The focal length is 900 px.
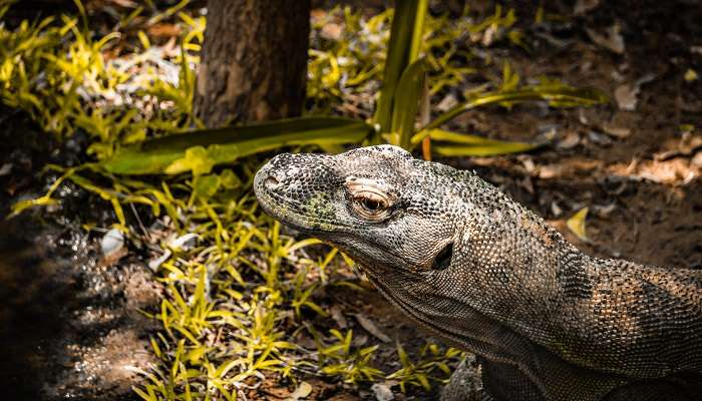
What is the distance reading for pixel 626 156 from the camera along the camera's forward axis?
5941 millimetres

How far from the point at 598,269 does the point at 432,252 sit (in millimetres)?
696

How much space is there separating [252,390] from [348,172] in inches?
55.6

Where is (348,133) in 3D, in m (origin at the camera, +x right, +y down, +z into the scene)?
(-0.01, -0.40, 5.37)

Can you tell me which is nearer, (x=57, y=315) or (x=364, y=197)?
(x=364, y=197)

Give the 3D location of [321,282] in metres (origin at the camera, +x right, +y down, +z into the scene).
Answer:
(-0.16, 0.44, 4.84)

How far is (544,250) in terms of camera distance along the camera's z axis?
3.28 m

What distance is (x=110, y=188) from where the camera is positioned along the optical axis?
17.1ft

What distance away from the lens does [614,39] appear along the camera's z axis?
7.02 meters

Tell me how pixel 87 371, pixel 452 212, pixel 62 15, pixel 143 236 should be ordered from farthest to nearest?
pixel 62 15, pixel 143 236, pixel 87 371, pixel 452 212

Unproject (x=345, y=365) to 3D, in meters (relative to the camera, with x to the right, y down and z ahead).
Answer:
(-0.03, 0.79, 4.33)

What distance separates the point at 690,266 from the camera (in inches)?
192

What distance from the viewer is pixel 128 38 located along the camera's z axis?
21.5 feet

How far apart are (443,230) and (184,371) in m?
1.59

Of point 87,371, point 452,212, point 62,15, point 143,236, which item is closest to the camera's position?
point 452,212

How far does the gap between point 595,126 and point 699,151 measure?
0.70 metres

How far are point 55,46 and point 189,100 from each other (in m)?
1.23

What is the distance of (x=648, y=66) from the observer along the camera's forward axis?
676 centimetres

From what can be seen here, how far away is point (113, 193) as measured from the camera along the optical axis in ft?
16.8

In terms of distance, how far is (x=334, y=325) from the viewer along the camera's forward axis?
15.3 feet

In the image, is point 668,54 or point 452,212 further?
point 668,54

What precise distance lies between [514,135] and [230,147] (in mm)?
2060

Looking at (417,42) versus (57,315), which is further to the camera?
(417,42)
